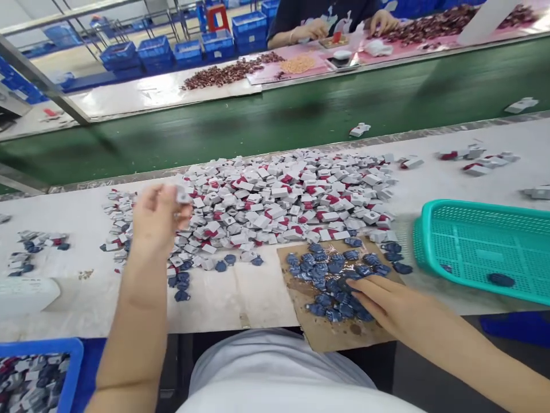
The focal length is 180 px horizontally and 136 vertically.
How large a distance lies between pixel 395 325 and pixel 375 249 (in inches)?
5.80

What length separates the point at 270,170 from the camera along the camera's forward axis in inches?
13.24

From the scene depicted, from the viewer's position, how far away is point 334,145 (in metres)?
0.48

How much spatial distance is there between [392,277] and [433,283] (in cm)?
5.4

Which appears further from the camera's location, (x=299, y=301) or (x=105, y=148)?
(x=105, y=148)

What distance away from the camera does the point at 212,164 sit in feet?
1.15

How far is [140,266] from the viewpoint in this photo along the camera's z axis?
6.46 inches

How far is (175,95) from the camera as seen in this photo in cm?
66.1

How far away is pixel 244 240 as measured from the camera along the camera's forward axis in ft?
0.94

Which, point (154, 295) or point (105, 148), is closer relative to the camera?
point (154, 295)

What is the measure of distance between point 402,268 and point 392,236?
2.45 inches

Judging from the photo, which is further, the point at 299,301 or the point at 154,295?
the point at 299,301

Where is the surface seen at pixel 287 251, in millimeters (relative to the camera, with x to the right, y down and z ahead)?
(17, 102, 327)

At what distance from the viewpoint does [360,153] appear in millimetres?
450

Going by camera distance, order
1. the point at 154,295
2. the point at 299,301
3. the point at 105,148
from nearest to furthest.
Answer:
the point at 154,295 < the point at 299,301 < the point at 105,148

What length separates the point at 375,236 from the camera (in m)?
0.34

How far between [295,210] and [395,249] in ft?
0.55

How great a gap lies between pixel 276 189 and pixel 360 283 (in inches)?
7.87

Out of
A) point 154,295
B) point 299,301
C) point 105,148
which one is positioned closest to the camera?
point 154,295

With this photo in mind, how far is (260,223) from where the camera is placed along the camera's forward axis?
0.928 feet

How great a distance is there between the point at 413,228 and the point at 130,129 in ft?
3.14

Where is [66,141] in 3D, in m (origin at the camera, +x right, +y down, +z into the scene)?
(-0.853, -0.365, 0.562)

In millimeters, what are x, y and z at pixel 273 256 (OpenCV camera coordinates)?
(-6, 115, 323)
